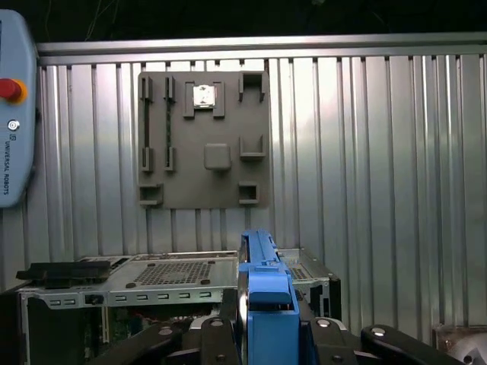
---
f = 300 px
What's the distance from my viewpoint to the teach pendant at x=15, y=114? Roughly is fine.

17 inches

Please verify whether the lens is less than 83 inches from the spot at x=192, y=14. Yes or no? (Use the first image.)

Yes

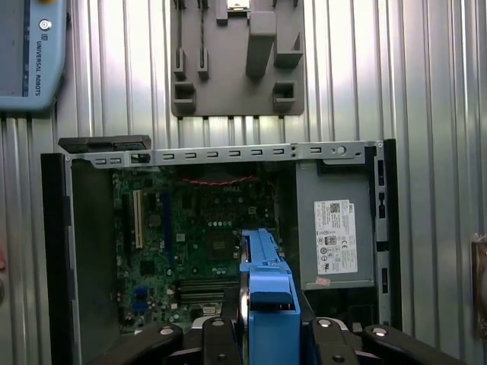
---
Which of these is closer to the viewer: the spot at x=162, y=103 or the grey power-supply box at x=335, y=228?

The grey power-supply box at x=335, y=228

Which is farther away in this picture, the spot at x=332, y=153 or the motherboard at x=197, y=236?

The motherboard at x=197, y=236

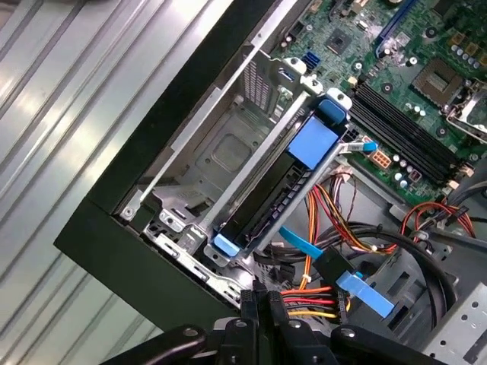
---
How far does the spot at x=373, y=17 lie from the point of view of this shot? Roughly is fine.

13 inches

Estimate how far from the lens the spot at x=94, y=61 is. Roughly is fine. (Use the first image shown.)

19 inches

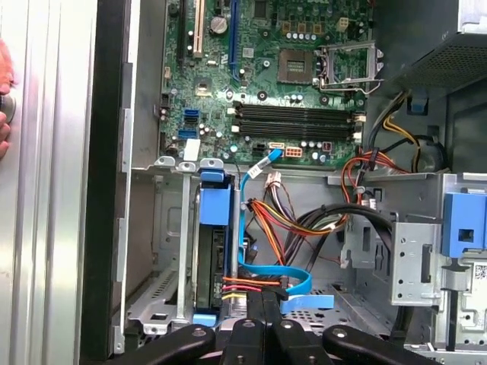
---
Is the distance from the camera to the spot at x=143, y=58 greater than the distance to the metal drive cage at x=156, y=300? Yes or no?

Yes

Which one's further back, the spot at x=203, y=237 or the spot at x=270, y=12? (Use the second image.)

The spot at x=203, y=237

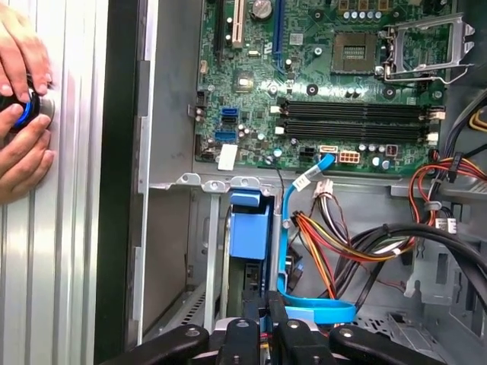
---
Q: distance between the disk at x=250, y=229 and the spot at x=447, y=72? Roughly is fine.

10 inches

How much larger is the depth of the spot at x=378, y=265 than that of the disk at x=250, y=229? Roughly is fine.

5 inches

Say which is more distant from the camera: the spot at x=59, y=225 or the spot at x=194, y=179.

The spot at x=59, y=225

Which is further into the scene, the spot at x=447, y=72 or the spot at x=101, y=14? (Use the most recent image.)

The spot at x=101, y=14

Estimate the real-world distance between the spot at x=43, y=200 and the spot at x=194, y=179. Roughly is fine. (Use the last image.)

11 inches

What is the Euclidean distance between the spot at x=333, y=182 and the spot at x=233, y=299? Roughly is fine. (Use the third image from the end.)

7 inches

